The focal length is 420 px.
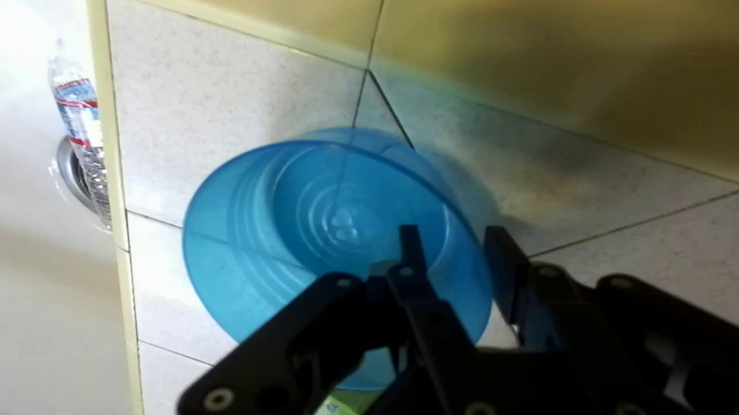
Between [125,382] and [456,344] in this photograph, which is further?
[125,382]

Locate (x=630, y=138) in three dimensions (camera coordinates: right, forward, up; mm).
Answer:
(94, 155, 26)

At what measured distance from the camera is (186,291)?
0.251 metres

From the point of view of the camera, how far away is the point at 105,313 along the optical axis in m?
0.542

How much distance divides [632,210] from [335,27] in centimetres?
13.8

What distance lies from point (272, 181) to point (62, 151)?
38.7cm

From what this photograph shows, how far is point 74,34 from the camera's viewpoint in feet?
1.120

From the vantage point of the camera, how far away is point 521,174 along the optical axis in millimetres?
174

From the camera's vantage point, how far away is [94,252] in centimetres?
52.0

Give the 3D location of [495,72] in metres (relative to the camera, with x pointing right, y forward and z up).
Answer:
(0.044, 0.150, 0.048)

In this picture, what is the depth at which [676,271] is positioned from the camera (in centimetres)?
18.4

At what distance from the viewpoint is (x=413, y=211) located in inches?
7.49

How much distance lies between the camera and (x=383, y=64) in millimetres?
156

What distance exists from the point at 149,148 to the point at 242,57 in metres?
0.071

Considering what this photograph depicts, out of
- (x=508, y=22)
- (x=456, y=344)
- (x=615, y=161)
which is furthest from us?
(x=615, y=161)

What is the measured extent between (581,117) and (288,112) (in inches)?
4.49

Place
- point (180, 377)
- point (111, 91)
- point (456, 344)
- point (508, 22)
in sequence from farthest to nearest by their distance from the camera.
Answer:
1. point (180, 377)
2. point (111, 91)
3. point (508, 22)
4. point (456, 344)

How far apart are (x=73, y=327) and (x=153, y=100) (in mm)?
478

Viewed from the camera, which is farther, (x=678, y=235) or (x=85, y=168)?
(x=85, y=168)

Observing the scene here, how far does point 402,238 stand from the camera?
15.5cm

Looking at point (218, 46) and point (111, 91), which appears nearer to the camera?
point (218, 46)

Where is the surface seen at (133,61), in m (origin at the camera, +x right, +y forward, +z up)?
(-0.102, 0.180, 0.063)

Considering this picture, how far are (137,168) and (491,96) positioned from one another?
171mm
